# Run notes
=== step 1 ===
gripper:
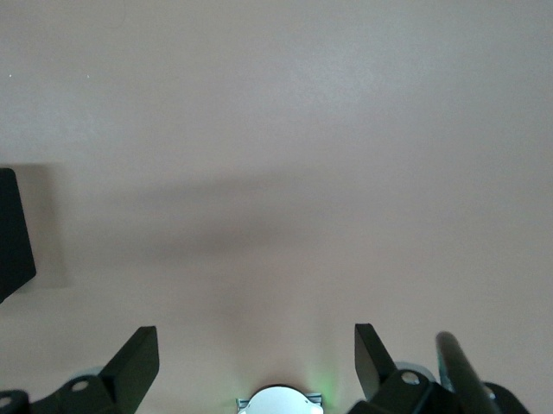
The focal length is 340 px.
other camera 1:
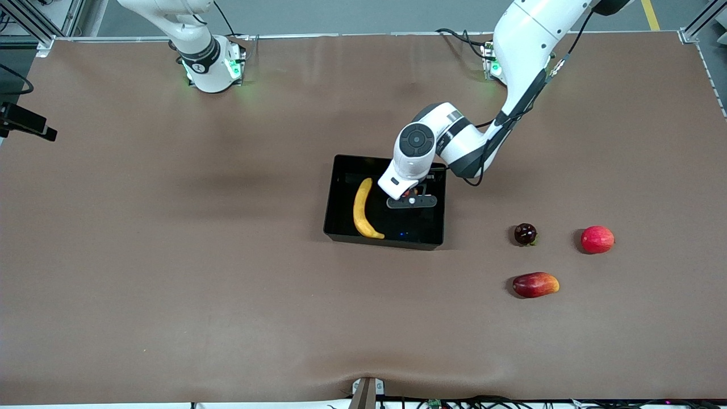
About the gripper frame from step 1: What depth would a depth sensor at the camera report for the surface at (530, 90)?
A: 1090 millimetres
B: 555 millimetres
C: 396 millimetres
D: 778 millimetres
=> B: 555 millimetres
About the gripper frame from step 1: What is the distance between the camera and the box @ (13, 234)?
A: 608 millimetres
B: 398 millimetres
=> A: 608 millimetres
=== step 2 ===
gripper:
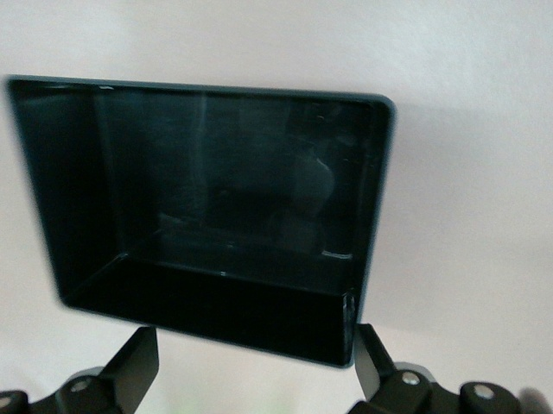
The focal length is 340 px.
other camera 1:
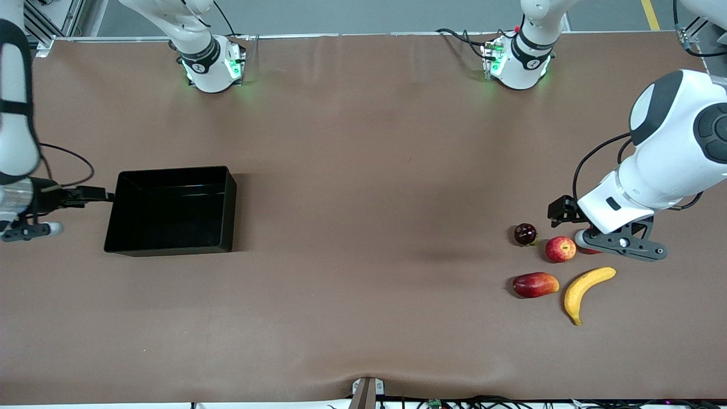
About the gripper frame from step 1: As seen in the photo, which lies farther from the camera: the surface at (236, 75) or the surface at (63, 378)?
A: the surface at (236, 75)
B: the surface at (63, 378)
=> B: the surface at (63, 378)
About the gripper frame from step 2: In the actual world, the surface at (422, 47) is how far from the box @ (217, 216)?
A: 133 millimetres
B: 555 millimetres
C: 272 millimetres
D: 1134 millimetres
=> C: 272 millimetres
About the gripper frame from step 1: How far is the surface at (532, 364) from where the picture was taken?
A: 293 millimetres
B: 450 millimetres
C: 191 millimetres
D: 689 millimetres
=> D: 689 millimetres
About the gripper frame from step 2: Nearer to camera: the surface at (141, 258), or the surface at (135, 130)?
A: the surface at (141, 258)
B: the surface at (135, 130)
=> B: the surface at (135, 130)
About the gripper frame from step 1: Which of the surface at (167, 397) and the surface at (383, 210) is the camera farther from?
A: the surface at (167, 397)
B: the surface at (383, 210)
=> A: the surface at (167, 397)
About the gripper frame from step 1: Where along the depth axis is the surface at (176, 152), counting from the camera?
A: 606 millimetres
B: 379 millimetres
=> A: 606 millimetres
